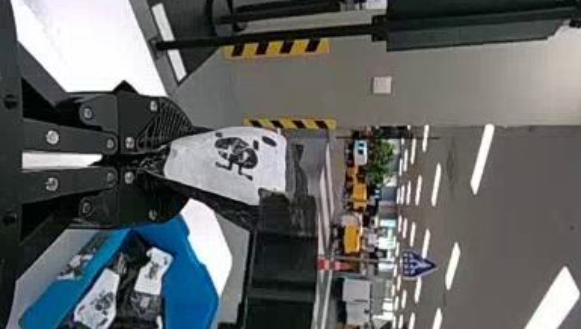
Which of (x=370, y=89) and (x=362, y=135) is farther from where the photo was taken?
(x=362, y=135)

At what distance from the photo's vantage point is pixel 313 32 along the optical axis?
4.945 feet

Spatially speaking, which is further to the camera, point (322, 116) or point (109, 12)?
point (322, 116)

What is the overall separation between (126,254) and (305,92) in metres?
2.181

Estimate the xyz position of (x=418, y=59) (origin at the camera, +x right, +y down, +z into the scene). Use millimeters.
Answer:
(877, -718, 2198)

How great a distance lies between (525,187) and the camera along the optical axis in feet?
10.796

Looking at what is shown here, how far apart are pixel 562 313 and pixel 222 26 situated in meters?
3.475

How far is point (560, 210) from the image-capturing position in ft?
8.889

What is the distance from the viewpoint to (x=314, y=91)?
2506mm

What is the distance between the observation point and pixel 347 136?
8755mm

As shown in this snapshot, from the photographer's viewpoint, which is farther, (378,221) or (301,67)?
(378,221)

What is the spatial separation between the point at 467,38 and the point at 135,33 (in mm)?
1487

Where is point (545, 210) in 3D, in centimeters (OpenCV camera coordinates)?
(234.6, 42.4, 293.7)

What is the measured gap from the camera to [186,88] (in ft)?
6.578

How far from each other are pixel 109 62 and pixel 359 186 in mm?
8608

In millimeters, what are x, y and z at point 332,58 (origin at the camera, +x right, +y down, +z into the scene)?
(304, -763, 2320)

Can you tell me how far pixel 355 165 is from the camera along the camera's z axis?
9.005 meters

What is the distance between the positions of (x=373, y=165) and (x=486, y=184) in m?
4.720

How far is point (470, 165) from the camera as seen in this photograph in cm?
483.9

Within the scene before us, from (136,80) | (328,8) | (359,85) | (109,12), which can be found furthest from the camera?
(359,85)

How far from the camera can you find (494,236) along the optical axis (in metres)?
3.910

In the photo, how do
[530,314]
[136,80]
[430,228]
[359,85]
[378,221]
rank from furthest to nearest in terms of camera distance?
[378,221] → [430,228] → [530,314] → [359,85] → [136,80]

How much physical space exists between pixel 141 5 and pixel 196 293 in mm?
1537
